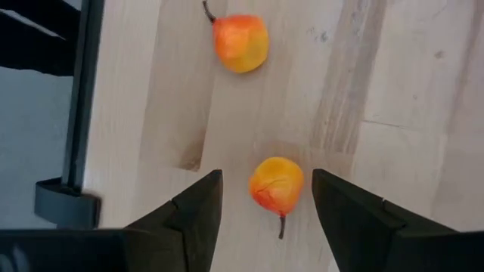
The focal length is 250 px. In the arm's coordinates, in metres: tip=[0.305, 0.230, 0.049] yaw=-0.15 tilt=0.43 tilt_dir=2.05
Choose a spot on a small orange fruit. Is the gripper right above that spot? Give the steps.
Small orange fruit: pixel (276, 181)
Spot straight below the gripper: (274, 171)
Gap right in the picture ~ 0.001 m
Gap up in the picture ~ -0.005 m
Picture right, in the arm's axes = (cos(yaw), sin(yaw)) = (cos(-0.15), sin(-0.15)) = (0.989, -0.149)
Picture up, in the arm's axes = (-sin(yaw), cos(yaw)) = (0.149, 0.989)
Move = gap right * picture right + gap up * picture up = 0.001 * (0.989, -0.149) + (-0.005) * (0.149, 0.989) = (0.000, -0.005) m
New position = tip + move = (0.305, 0.230) + (0.000, -0.005) = (0.305, 0.225) m
Length of the move = sqrt(0.000**2 + (-0.005)**2) = 0.005 m
Lined up (within 0.02 m)? 0.005 < 0.02, so yes
